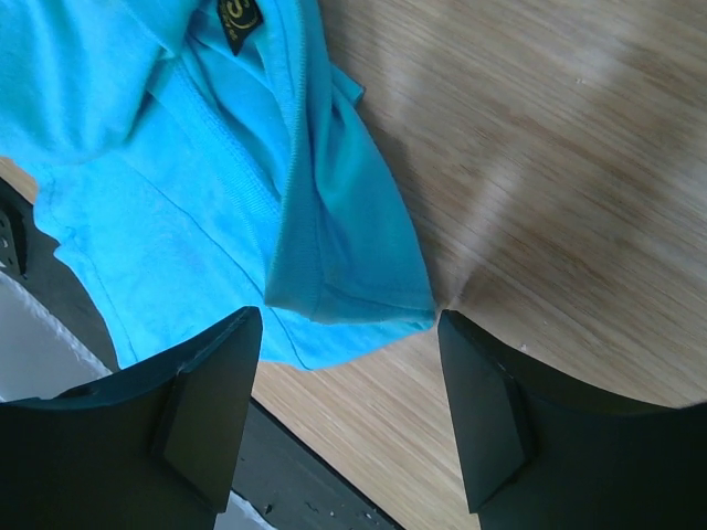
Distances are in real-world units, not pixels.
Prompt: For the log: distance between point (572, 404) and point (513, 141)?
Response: Best guess: 7.8 centimetres.

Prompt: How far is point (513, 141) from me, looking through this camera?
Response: Roughly 12.0 centimetres.

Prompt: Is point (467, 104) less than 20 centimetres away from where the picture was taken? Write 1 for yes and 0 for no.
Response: 1

